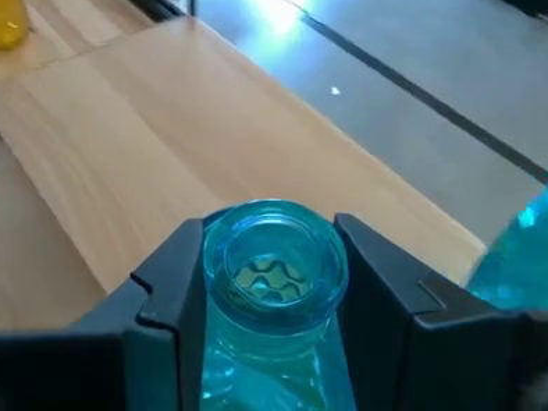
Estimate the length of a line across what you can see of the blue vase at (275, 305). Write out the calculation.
Physical size ≈ 2.6 cm
Edges: (207, 305), (337, 305)
Size in the image = 337 - 207 = 130 px
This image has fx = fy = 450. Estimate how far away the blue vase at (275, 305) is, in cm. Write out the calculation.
Distance from the camera = focal length × physical size / size in the image = 450 × 2.6 / 130 = 9.0 cm
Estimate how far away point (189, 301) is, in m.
0.07
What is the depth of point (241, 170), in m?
0.31
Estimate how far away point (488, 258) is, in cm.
19.0
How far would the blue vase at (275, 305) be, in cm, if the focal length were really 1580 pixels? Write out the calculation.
Distance from the camera = focal length × physical size / size in the image = 1580 × 2.6 / 130 = 31.6 cm
